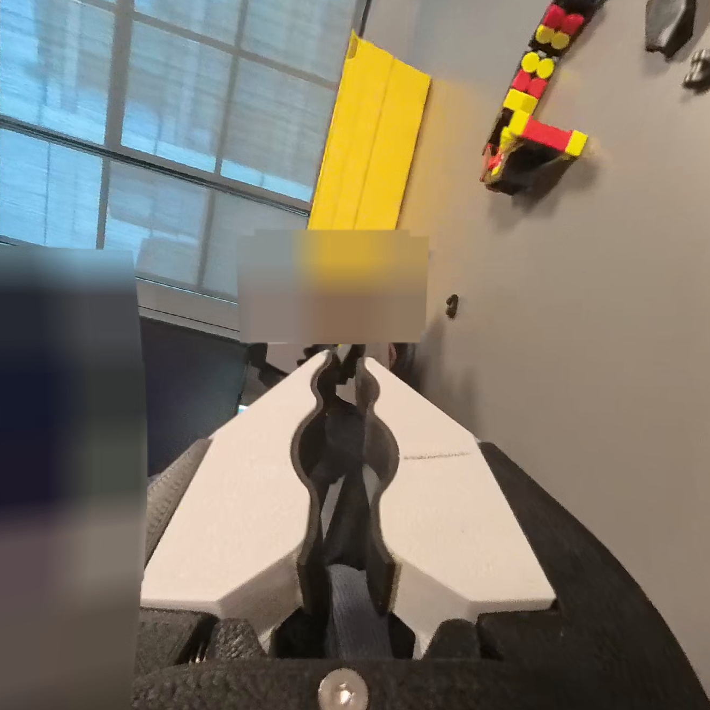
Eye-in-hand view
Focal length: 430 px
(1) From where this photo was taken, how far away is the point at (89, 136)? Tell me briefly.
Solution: 282.7cm or so.
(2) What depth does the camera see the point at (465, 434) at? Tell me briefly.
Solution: Estimated at 9.7cm.
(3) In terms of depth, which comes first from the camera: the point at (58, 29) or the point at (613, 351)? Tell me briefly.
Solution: The point at (613, 351) is in front.
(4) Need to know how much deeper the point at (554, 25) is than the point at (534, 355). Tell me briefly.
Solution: The point at (554, 25) is 3.7cm farther back.
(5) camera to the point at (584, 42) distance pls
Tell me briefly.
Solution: 21.3cm.
